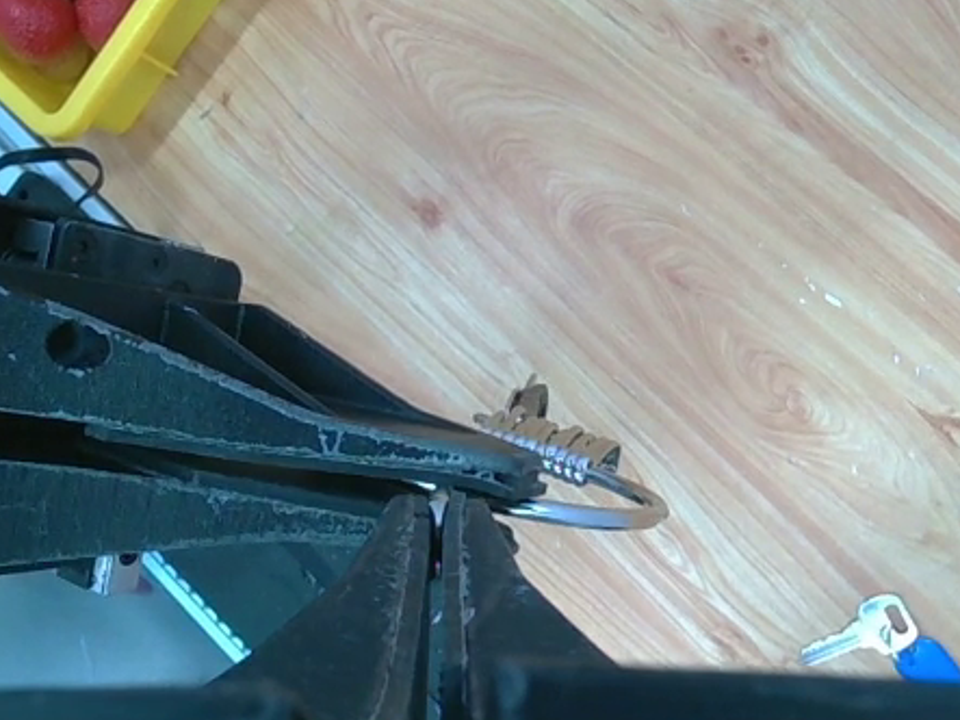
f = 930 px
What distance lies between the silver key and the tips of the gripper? 14.1 inches
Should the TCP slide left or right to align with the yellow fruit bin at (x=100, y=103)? Left
